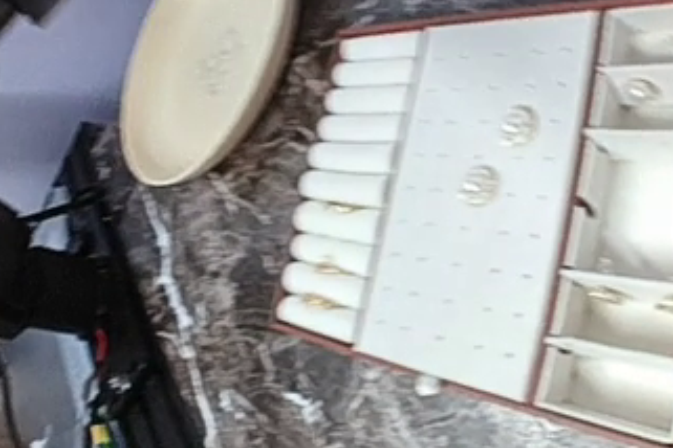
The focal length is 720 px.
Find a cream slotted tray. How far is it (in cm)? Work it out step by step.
Pixel: (525, 189)
Edges: (488, 396), (562, 8)
Size in pixels = √((562 − 488)² + (396 − 8)²) = 395 px
True size ≈ 15.0 cm
Distance = focal length × true size / size in pixels = 720 × 15.0 / 395 = 27.3 cm
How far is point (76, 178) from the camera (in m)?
0.64
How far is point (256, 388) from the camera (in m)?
0.38
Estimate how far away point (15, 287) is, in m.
0.44
